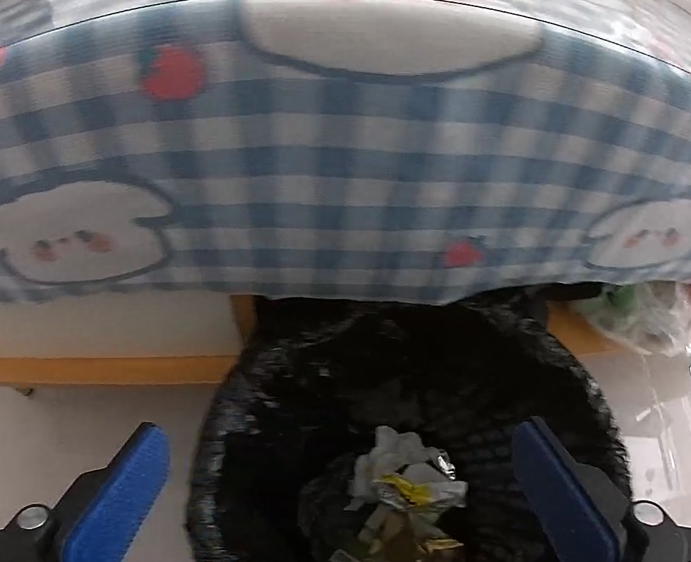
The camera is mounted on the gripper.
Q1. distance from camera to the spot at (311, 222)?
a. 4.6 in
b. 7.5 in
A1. b. 7.5 in

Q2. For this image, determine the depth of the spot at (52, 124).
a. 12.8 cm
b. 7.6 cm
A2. a. 12.8 cm

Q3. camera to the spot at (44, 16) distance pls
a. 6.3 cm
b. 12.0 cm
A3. b. 12.0 cm

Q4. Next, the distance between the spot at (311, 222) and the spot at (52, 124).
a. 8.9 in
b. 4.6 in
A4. b. 4.6 in

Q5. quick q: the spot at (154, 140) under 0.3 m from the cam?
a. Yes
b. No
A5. a. Yes

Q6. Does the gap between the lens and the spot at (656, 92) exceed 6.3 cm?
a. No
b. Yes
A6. b. Yes

